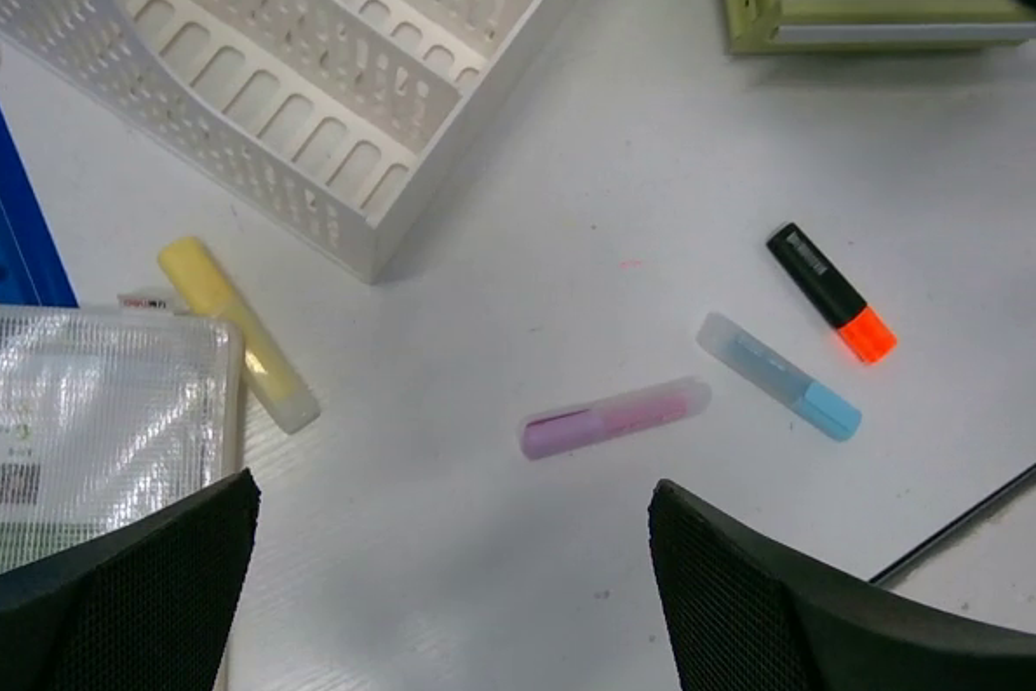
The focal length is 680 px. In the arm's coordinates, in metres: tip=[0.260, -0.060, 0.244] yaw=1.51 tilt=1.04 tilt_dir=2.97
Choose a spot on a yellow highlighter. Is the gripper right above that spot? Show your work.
Yellow highlighter: pixel (187, 260)
Spot straight below the gripper: (395, 500)
Gap right in the image ≈ -0.115 m
Gap up in the image ≈ 0.125 m
Image right, in the arm's axes = (cos(yaw), sin(yaw)) = (cos(1.51), sin(1.51)) = (0.061, 0.998)
Image up, in the arm's axes = (-sin(yaw), cos(yaw)) = (-0.998, 0.061)
Move = gap right · image right + gap up · image up = -0.115 · (0.061, 0.998) + 0.125 · (-0.998, 0.061) = (-0.132, -0.107) m
Target = tip + move = (0.260, -0.060) + (-0.132, -0.107) = (0.128, -0.167) m
Length of the move = √((-0.132)² + (-0.107)²) = 0.170 m
Lined up (within 0.02 m)? 0.170 ≥ 0.02, so no
